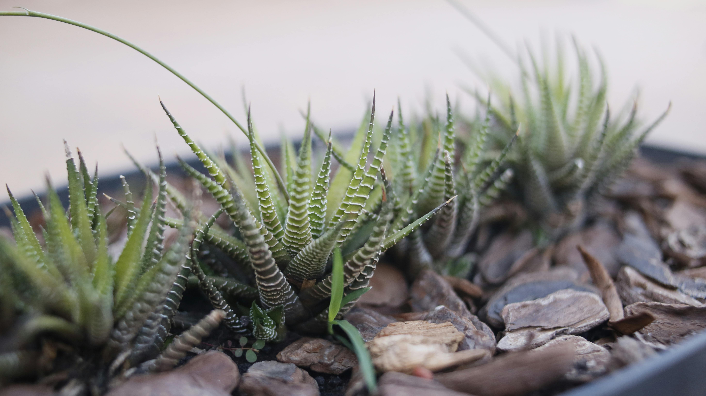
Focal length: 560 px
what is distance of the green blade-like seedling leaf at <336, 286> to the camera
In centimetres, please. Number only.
18.6
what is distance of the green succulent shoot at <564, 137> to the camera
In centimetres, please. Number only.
28.7
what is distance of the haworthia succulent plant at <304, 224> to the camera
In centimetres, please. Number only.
19.4
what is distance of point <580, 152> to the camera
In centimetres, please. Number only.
29.6
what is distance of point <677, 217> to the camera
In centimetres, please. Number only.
30.6
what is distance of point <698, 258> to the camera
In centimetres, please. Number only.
26.3
